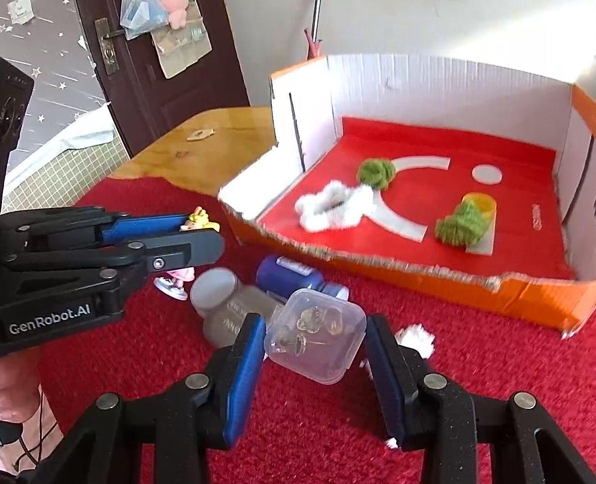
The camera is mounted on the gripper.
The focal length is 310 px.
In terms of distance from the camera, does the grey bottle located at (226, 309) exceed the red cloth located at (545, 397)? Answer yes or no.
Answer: yes
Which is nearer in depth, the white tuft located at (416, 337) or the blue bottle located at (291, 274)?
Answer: the white tuft
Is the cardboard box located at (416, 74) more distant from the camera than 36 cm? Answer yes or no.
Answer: no
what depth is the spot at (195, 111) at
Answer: 139.6 cm
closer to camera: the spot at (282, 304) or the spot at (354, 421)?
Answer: the spot at (354, 421)
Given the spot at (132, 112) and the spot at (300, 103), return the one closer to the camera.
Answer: the spot at (300, 103)
